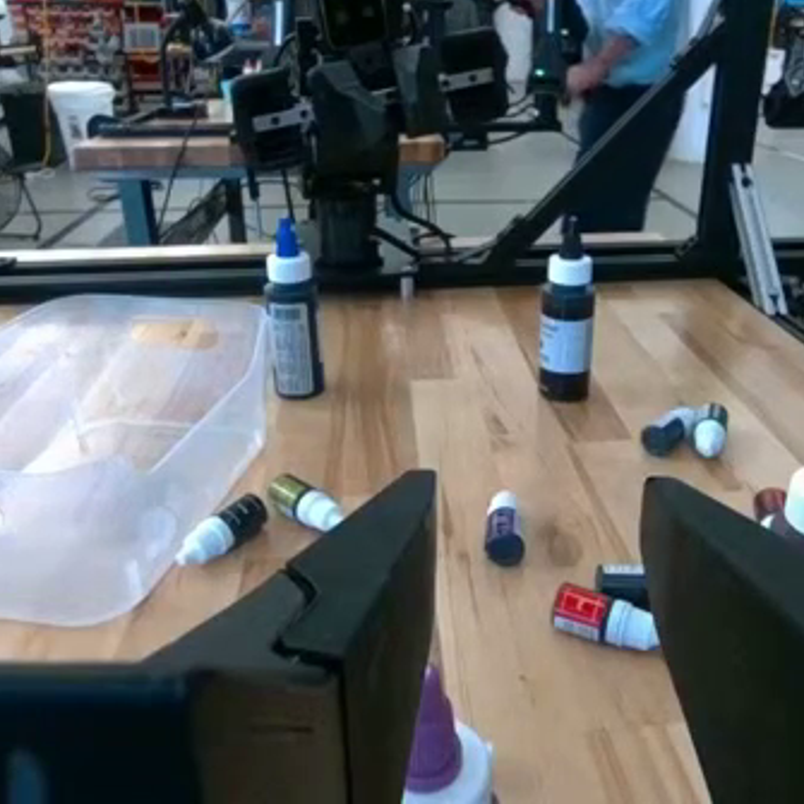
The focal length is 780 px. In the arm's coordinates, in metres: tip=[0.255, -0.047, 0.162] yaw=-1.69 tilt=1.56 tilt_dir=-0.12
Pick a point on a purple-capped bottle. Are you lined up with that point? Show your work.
Purple-capped bottle: at (435, 759)
Going straight down, the gripper lands: below the picture
Gap right in the picture ≈ -0.024 m
Gap up in the picture ≈ 0.084 m
Picture right, in the arm's axes = (cos(yaw), sin(yaw)) = (cos(-1.69), sin(-1.69)) = (-0.119, -0.993)
Picture up, in the arm's axes = (-sin(yaw), cos(yaw)) = (0.993, -0.119)
Move = gap right × picture right + gap up × picture up = -0.024 × (-0.119, -0.993) + 0.084 × (0.993, -0.119) = (0.086, 0.014) m
Goal = tip + move = (0.255, -0.047) + (0.086, 0.014) = (0.341, -0.033) m
Length of the move = √(0.086² + 0.014²) = 0.087 m
Lined up (within 0.02 m)? 0.087 ≥ 0.02, so no
